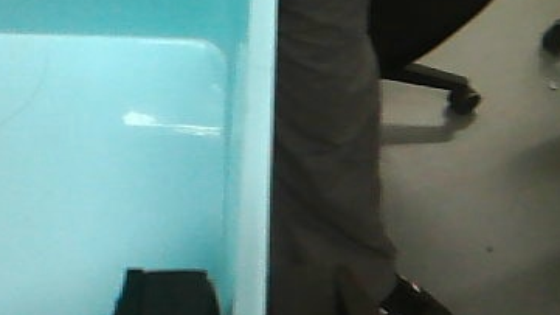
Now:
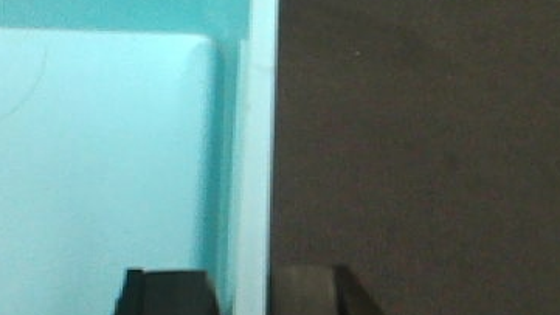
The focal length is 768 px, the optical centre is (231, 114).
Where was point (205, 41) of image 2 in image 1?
[206, 44]
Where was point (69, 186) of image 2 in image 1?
[81, 189]
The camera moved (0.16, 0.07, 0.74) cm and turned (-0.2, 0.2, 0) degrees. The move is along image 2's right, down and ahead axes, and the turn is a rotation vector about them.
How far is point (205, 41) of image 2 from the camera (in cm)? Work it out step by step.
In image 1: (206, 44)
Lens distortion: small
Without the rotation = (206, 44) rotated by (0.2, -0.2, 0) degrees = (203, 41)
Shift in x = 203 - 205 = -2 px, too small to triangulate
Estimated depth ≈ 26.6 cm
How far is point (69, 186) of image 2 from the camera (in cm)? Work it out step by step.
In image 1: (81, 189)
Lens distortion: small
Without the rotation = (81, 189) rotated by (0.2, -0.2, 0) degrees = (78, 186)
Shift in x = 78 - 69 = 9 px, too small to triangulate
Estimated depth ≈ 22.7 cm
